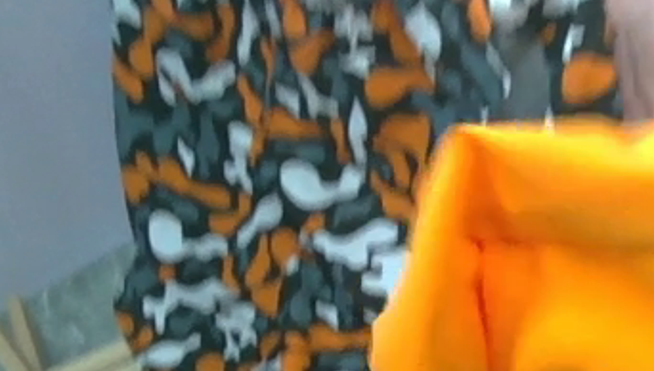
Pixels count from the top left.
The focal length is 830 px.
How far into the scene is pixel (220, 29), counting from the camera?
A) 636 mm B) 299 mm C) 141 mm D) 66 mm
A) 636 mm
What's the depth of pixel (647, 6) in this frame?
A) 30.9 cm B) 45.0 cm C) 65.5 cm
B) 45.0 cm
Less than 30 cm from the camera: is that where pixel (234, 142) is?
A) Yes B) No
B) No
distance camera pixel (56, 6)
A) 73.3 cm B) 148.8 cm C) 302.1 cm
A) 73.3 cm
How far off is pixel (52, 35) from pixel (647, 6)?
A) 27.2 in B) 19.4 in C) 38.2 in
B) 19.4 in
